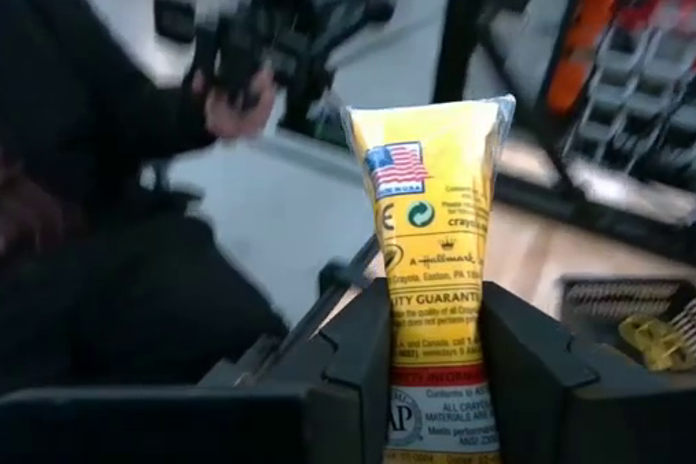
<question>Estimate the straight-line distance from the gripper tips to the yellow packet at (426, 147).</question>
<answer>About 1.4 in.</answer>
